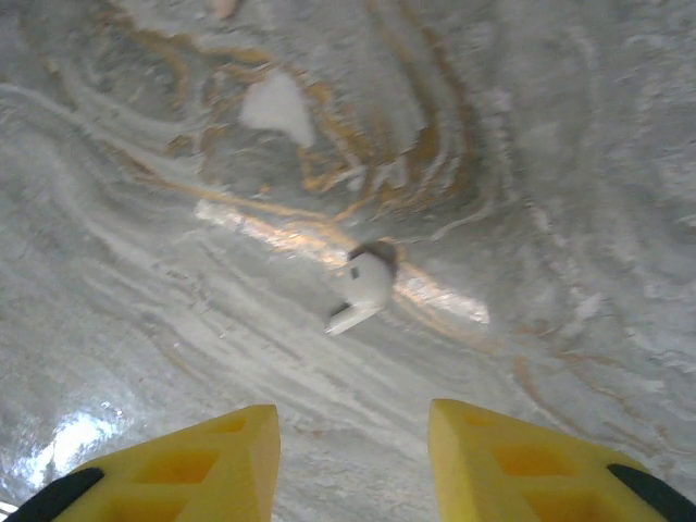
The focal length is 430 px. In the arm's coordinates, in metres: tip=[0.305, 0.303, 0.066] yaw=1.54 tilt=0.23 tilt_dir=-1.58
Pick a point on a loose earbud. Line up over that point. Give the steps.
Loose earbud: at (365, 284)
Going straight down, the gripper lands at: (387, 306)
Error right in the image ≈ -0.007 m
Error up in the image ≈ 0.007 m
Image right, in the arm's axes = (cos(yaw), sin(yaw)) = (cos(1.54), sin(1.54)) = (0.031, 1.000)
Image up, in the arm's axes = (-sin(yaw), cos(yaw)) = (-1.000, 0.031)
Move = error right · image right + error up · image up = -0.007 · (0.031, 1.000) + 0.007 · (-1.000, 0.031) = (-0.007, -0.007) m
Goal = tip + move = (0.305, 0.303) + (-0.007, -0.007) = (0.298, 0.296) m
Length of the move = √((-0.007)² + (-0.007)²) = 0.010 m
Lined up before moving (within 0.02 m)? 0.010 < 0.02, so yes
